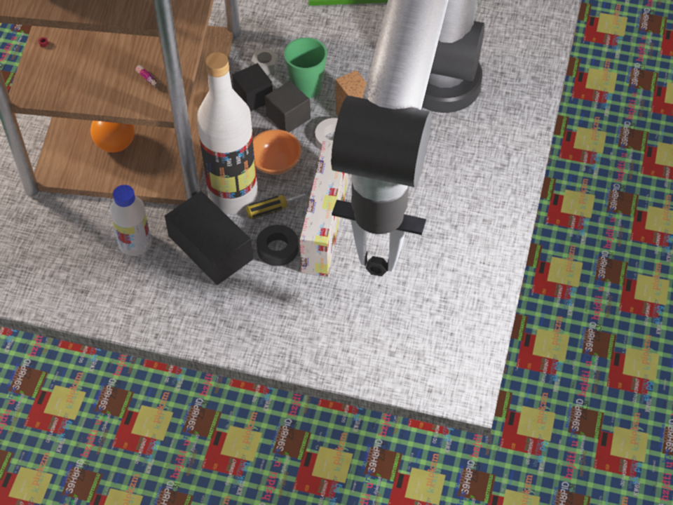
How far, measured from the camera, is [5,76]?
3361mm

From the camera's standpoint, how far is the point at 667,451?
277.1cm

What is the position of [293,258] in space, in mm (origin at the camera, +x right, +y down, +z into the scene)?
(-64, 9, 1959)

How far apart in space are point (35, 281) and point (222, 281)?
0.900 ft

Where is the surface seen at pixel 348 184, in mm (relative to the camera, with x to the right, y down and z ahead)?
(18, -104, 2039)

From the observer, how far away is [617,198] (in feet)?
10.285

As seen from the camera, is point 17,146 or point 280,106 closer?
point 17,146

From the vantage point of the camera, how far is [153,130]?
208.3 centimetres

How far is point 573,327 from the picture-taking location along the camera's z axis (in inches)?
115.75

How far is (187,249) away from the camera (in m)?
1.949

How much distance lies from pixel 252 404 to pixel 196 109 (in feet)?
3.008

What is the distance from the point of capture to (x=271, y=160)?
6.761 ft

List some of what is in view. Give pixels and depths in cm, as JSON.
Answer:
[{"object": "block", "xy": [288, 106], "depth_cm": 206.1}, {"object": "cube", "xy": [252, 85], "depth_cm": 209.0}]

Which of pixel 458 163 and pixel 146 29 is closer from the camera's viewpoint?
pixel 146 29

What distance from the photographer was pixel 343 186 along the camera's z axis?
6.482ft

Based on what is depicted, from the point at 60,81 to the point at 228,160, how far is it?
26.6 centimetres

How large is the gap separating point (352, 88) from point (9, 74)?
1.589 meters

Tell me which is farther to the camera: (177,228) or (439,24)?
(177,228)
